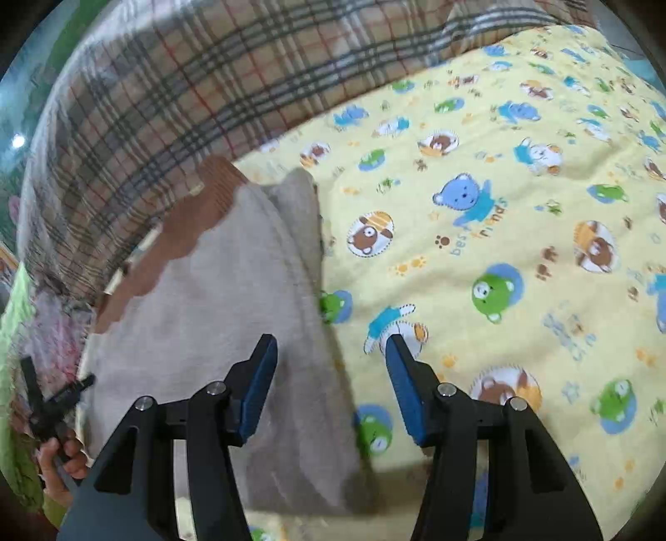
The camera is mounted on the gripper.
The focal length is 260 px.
**Question:** The surface at [304, 286] is less than 0.29 meters from camera, true?
**Answer:** Yes.

**Question:** Give the depth of the surface at [498, 248] relative to the camera. Answer in m.
**Answer:** Roughly 0.103 meters from the viewpoint.

**Question:** the depth at the surface at [327, 156]? Answer in m.
**Answer:** The camera is 0.212 meters from the surface at [327, 156].

**Question:** Of the surface at [305, 95] and the surface at [321, 274], which one is farther from the camera?
**Answer:** The surface at [305, 95], I'd say.

**Question:** Is the surface at [268, 353] less than 0.06 meters from the camera?
**Answer:** No.

**Question:** What's the distance to the surface at [261, 467] from the camera position? Answer in m.
**Answer:** It's roughly 0.098 meters from the lens.

**Question:** What's the 3D distance the surface at [321, 274] to the surface at [304, 286]? Answer in m.
**Answer:** 0.023 meters or so.

**Question:** how far is it the surface at [498, 248] to the surface at [268, 353]
Answer in m.
**Answer:** My estimate is 0.116 meters.

